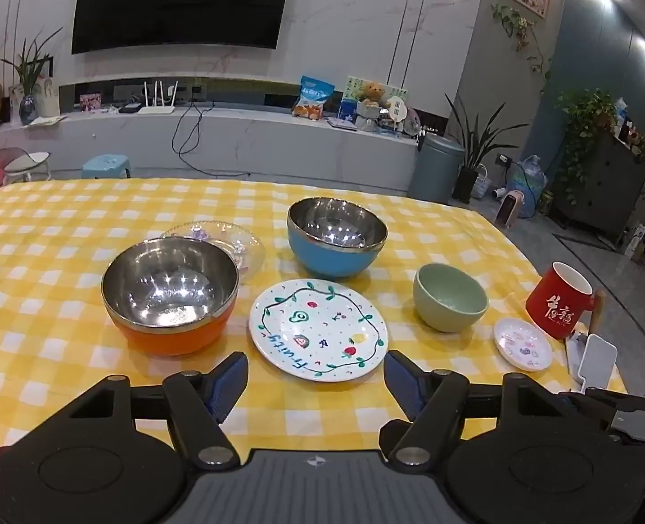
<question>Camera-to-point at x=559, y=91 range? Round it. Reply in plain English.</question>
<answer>Maybe 1.8 m.</answer>
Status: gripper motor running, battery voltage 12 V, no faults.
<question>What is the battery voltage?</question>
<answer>It is 12 V.</answer>
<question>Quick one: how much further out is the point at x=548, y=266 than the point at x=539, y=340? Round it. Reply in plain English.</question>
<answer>The gap is 1.2 m.</answer>
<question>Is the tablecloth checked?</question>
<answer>Yes, the tablecloth has a checked pattern.</answer>
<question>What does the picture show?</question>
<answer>Bowls, plates and a red mug sit on a table with a yellow and white checked cloth, with black gripper parts in front and a room with plants and a wall-mounted screen behind.</answer>
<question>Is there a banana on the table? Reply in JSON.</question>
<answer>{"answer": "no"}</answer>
